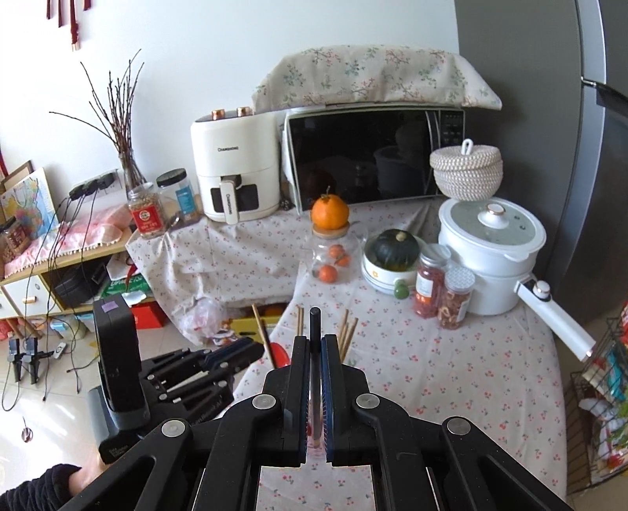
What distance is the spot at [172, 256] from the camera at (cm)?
77.0 cm.
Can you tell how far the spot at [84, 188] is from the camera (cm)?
85.8 cm.
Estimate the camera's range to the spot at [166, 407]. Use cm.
17.6 cm.
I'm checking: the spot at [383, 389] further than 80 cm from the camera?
No.
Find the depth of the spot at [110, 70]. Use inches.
25.5 in.
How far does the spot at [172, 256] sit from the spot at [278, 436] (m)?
0.818 m.
